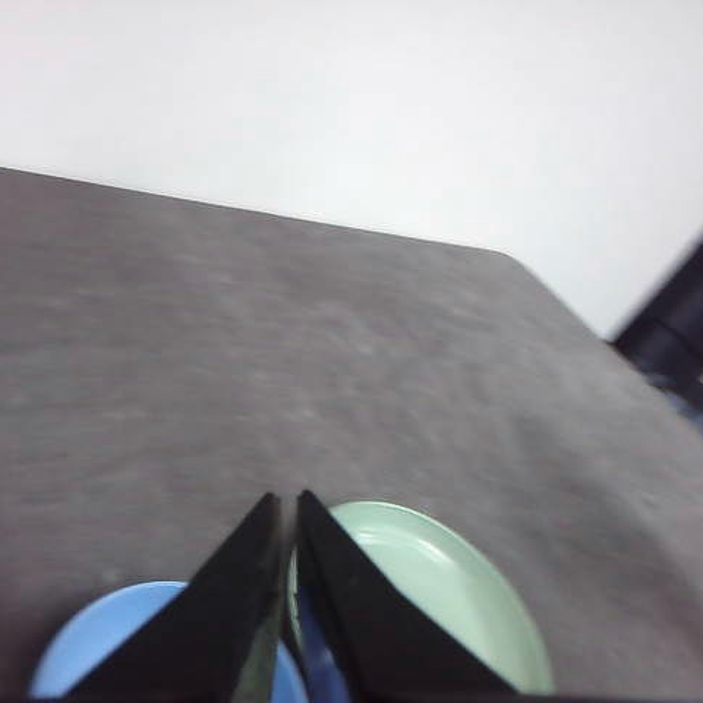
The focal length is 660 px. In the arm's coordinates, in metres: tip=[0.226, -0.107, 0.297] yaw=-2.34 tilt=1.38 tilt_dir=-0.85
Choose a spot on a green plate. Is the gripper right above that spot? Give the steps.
Green plate: pixel (438, 585)
Spot straight below the gripper: below the image
Gap right in the image: about 0.232 m
Gap up in the image: about 0.252 m
Image right, in the arm's axes = (cos(yaw), sin(yaw)) = (cos(-2.34), sin(-2.34)) = (-0.696, -0.718)
Image up, in the arm's axes = (-sin(yaw), cos(yaw)) = (0.718, -0.696)
Move = gap right * image right + gap up * image up = 0.232 * (-0.696, -0.718) + 0.252 * (0.718, -0.696) = (0.019, -0.342) m
Target = tip + move = (0.226, -0.107) + (0.019, -0.342) = (0.245, -0.449) m
Distance to move = sqrt(0.019^2 + (-0.342)^2) = 0.343 m
Lined up (within 0.02 m)? 0.343 >= 0.02, so no
